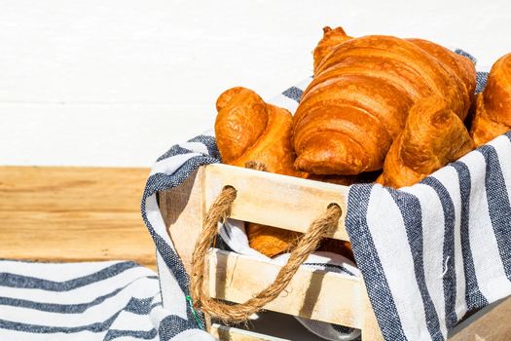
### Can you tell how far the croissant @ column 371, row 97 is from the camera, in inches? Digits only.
34.9

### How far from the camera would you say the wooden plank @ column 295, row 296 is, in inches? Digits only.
34.9

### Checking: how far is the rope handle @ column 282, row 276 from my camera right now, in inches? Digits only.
32.5

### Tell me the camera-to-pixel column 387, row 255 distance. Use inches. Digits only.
32.1

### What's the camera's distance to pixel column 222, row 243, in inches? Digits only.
36.4

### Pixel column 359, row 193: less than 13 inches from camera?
nope

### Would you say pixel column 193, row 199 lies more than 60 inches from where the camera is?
nope

